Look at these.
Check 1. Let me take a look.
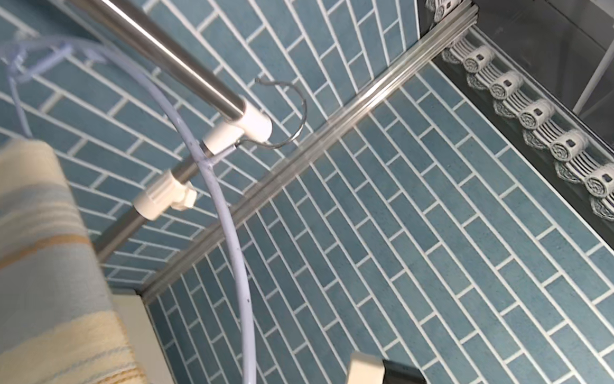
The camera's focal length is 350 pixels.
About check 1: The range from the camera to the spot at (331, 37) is 632 mm.
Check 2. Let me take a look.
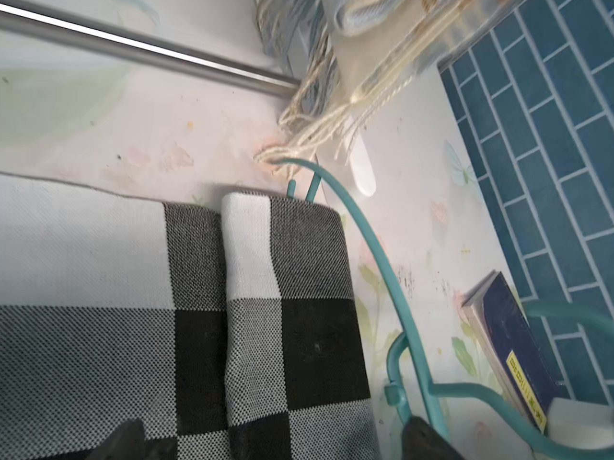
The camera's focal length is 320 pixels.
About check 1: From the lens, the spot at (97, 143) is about 548 mm away.
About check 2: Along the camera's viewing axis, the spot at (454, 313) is 431 mm out.
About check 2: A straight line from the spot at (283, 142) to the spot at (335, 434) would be 259 mm long.
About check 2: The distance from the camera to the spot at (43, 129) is 206 mm.
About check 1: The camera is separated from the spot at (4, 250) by 240 mm.
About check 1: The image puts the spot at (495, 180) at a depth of 644 mm.
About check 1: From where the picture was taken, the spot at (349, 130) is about 796 mm away.
